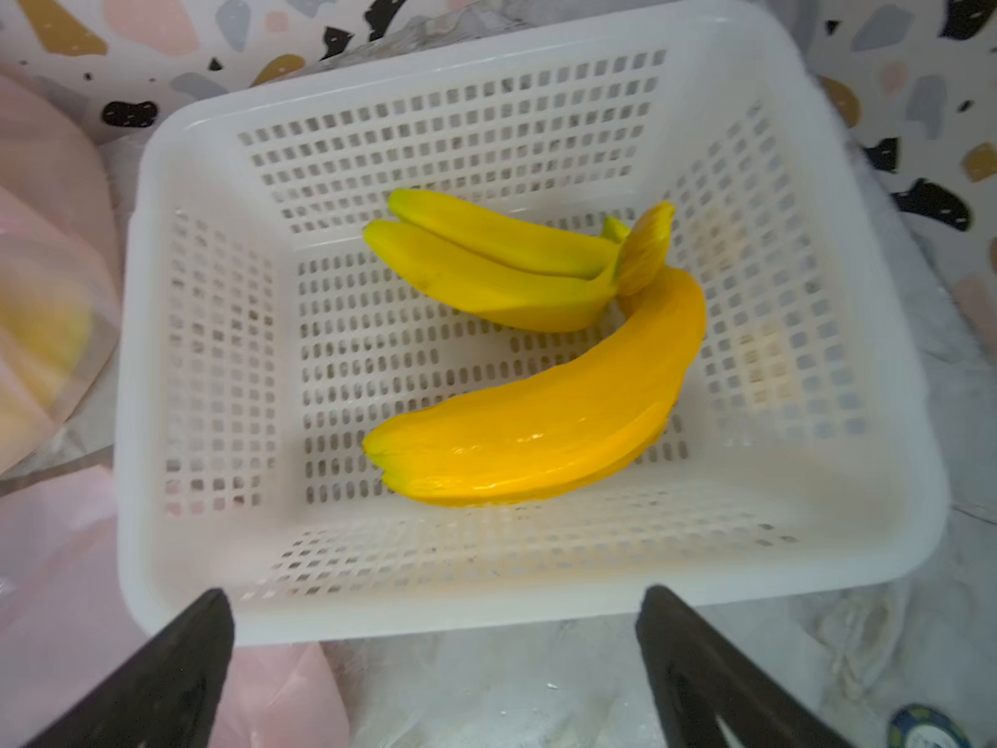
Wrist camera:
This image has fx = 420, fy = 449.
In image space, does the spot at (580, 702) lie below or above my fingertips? In the photo, the spot at (580, 702) is below the fingertips.
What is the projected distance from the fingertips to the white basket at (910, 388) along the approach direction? Around 87 millimeters forward.
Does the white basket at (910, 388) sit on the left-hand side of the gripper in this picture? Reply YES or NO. NO
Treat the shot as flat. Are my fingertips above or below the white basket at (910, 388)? The fingertips appear below the white basket at (910, 388) in the shot.
